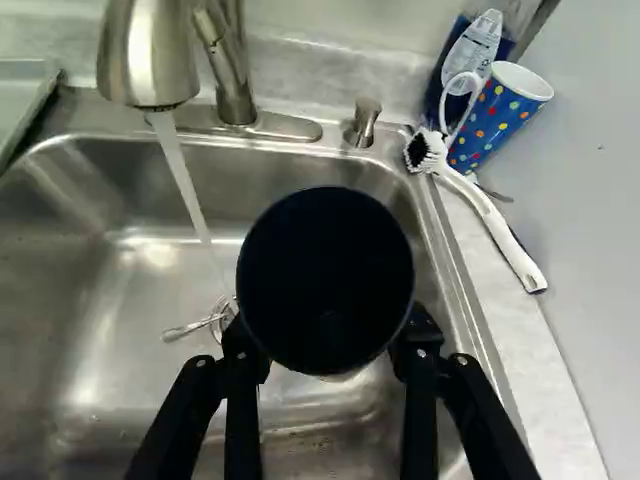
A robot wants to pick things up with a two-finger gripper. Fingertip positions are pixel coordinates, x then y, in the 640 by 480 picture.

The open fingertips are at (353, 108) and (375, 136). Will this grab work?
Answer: Yes

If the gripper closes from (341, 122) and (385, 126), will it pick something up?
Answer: Yes

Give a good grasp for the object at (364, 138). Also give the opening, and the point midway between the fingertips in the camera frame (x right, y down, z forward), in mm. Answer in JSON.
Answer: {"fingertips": [[344, 116], [381, 129]], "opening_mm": 63, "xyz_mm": [54, -203, 385]}

